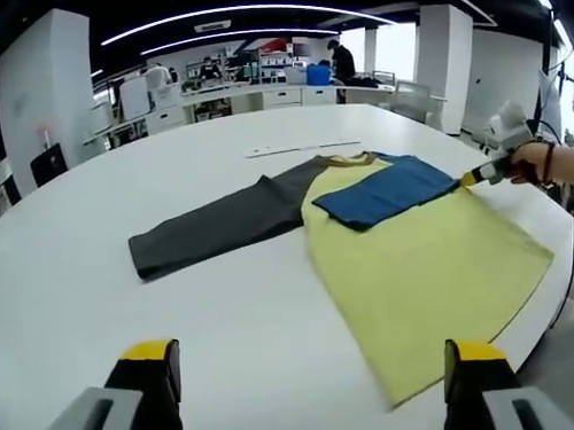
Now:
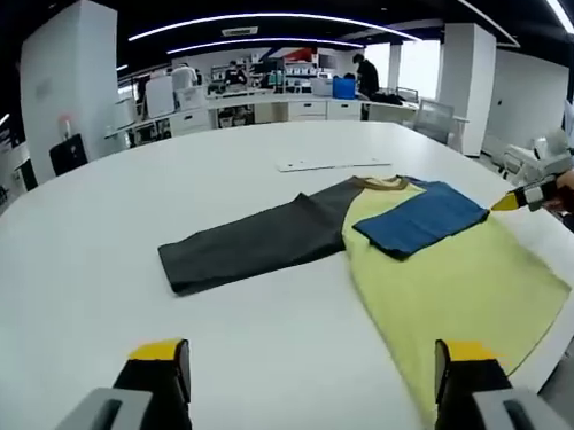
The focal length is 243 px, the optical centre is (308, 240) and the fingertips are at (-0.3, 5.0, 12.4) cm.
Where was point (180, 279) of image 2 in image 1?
[146, 265]
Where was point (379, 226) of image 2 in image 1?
[340, 200]
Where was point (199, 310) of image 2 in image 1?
[164, 292]
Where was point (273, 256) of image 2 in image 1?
[233, 236]
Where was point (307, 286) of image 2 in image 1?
[266, 262]
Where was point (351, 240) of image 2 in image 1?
[310, 215]
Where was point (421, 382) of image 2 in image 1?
[381, 355]
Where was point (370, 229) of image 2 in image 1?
[329, 204]
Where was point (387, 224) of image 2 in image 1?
[348, 197]
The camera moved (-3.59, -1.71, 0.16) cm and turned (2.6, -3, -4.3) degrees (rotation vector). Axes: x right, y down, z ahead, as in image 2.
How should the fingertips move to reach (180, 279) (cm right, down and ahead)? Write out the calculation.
Same point in image 1: (146, 265)
Lens distortion: too large to triangulate
Estimated depth ≈ 25.6 cm
Right of the camera ≈ -15.1 cm
Down from the camera ≈ 4.6 cm
From the fingertips = (right, down, depth) − fingertips = (-15.1, 4.6, 25.6) − (-0.3, 5.0, 12.4) = (-14.8, -0.4, 13.2) cm
If I closed now, would that point be between the fingertips? no
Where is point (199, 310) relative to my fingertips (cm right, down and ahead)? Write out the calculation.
Same point in image 1: (164, 292)
Lens distortion: too large to triangulate
Estimated depth ≈ 23.2 cm
Right of the camera ≈ -11.7 cm
Down from the camera ≈ 7.4 cm
From the fingertips = (right, down, depth) − fingertips = (-11.7, 7.4, 23.2) − (-0.3, 5.0, 12.4) = (-11.4, 2.4, 10.8) cm
If I closed now, would that point be between the fingertips? no
